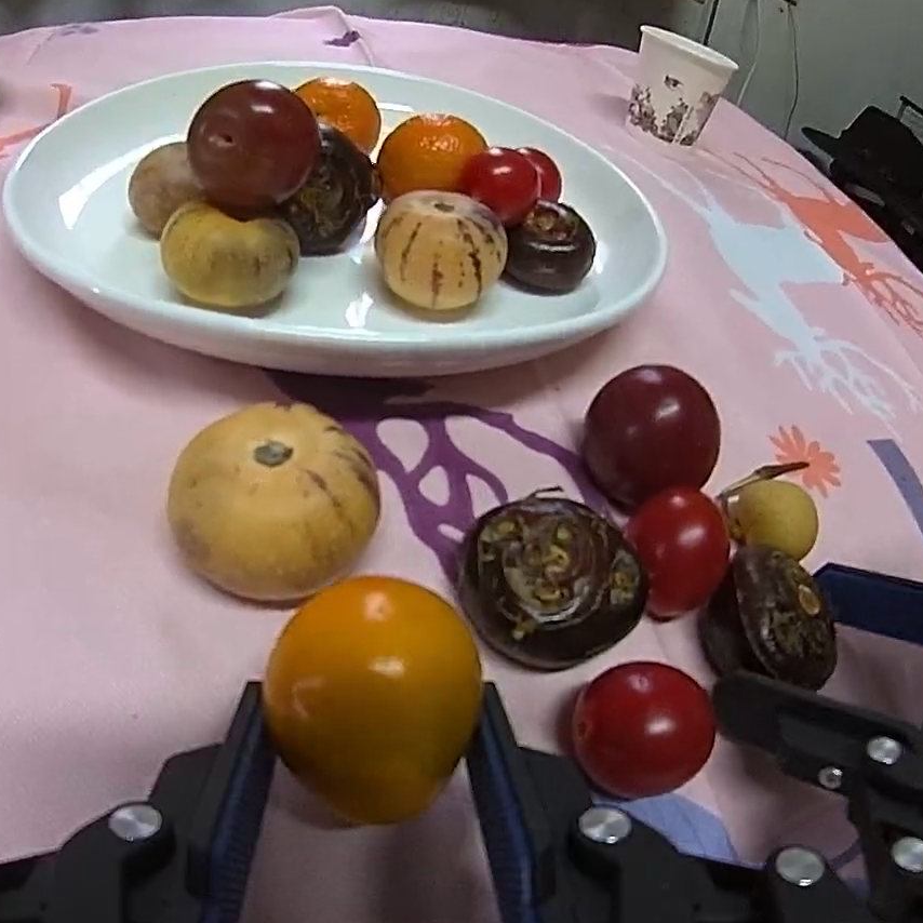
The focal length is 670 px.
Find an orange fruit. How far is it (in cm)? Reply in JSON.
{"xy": [376, 664], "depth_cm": 9.7}
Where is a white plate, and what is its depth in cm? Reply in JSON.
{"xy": [64, 200], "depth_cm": 21.6}
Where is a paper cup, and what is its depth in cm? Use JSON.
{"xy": [682, 78], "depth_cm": 32.8}
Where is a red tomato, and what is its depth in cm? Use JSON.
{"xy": [640, 722], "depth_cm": 12.1}
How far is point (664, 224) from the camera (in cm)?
30.1
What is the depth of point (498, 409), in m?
0.197
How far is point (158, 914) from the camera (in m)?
0.065
